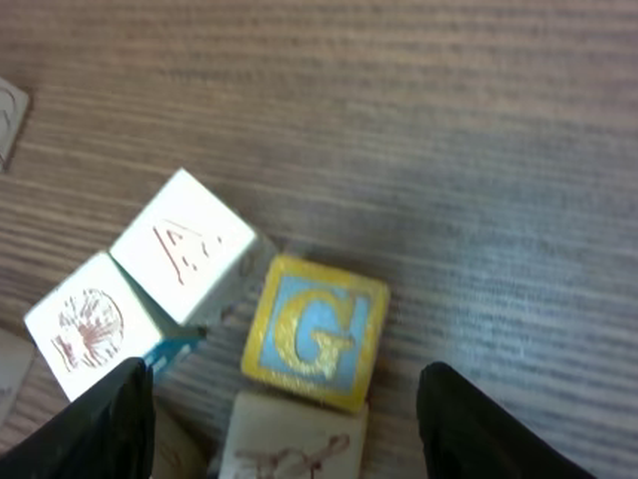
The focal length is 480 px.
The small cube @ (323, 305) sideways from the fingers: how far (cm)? 0.6 centimetres to the right
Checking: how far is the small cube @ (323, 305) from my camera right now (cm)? 11.5 centimetres
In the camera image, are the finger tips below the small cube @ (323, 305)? yes
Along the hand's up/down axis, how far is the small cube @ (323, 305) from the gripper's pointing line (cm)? 0.2 centimetres up
